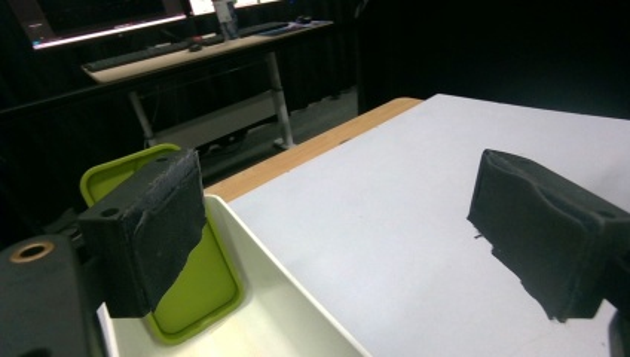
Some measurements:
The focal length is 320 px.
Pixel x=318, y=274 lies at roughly 0.311 m from the camera.
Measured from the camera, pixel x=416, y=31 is 1.359 m away.
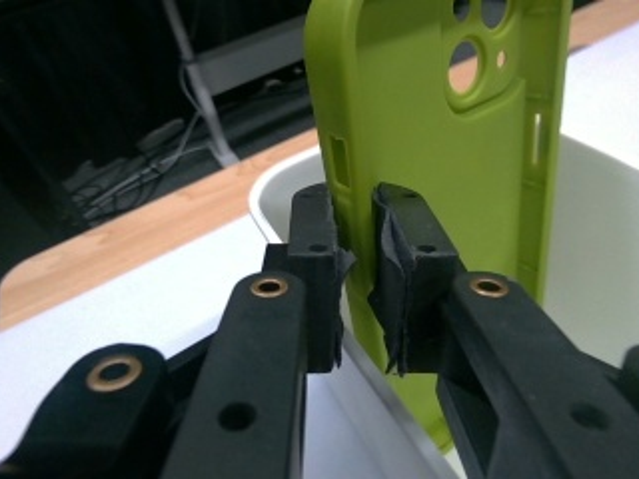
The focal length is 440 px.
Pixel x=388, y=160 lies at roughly 0.109 m from the camera.
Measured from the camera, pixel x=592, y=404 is 0.052 m away.
